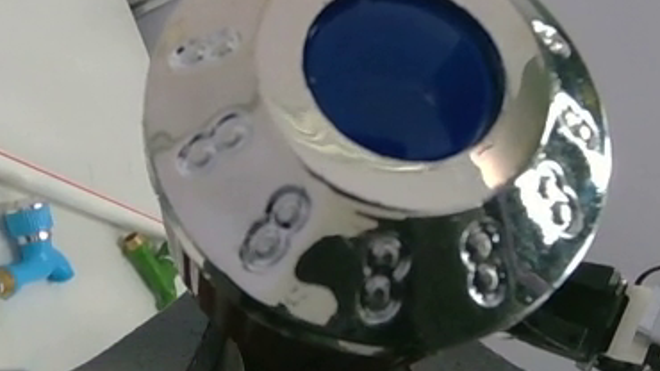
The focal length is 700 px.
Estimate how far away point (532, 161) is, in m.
0.077
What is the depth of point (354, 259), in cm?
6.9
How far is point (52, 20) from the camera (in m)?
0.817
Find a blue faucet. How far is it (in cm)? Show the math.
Position in the image: (27, 220)
Edge pixels: (8, 207), (29, 282)
Apparent size = √((29 − 8)² + (282 − 207)²) = 78 px
Real size ≈ 6.9 cm
Depth = focal length × real size / apparent size = 700 × 6.9 / 78 = 61.9 cm
